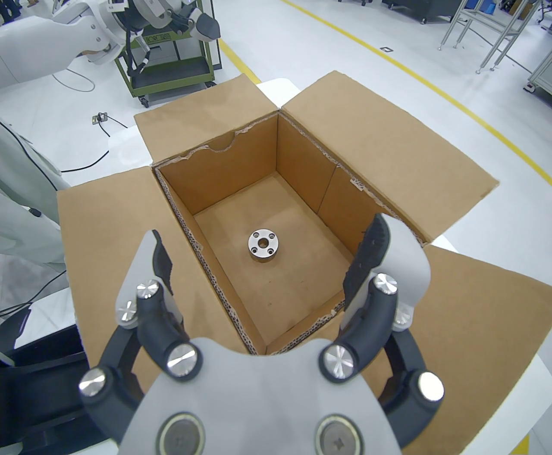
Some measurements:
Checking: how far is pixel (458, 373) from my camera right now?
[A] 0.03 m [B] 0.06 m [C] 0.12 m [D] 0.01 m
C
Camera distance of pixel (157, 56)?
[A] 1.60 m [B] 0.83 m
A
Next, the distance between pixel (120, 307) and pixel (423, 55).
[A] 2.99 m [B] 5.47 m [C] 1.64 m
A
What's the distance from my viewpoint to pixel (120, 307)?
[A] 0.06 m [B] 0.08 m [C] 0.03 m [D] 0.04 m
B
Depth estimate for pixel (227, 170), please.
[A] 0.39 m [B] 0.21 m [C] 0.11 m
A
